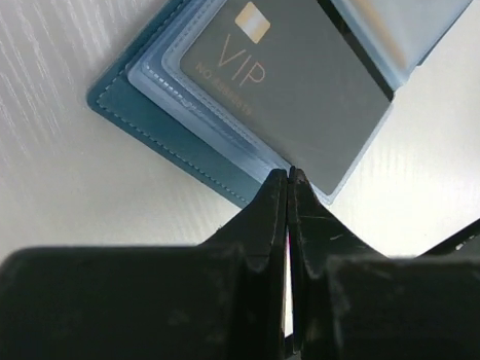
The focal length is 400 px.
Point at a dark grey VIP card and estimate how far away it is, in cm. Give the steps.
Pixel: (277, 54)
Endpoints: (250, 129), (343, 20)
Size in the image = √((343 − 250)² + (129 − 20)²) = 143 px
True size ≈ 5.4 cm
Distance = focal length × true size ÷ size in the image = 400 × 5.4 ÷ 143 = 15.1 cm
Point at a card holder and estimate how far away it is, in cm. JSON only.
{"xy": [231, 126], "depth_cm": 14.5}
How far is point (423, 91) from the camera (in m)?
0.201
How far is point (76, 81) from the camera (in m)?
0.122
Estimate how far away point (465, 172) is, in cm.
24.6
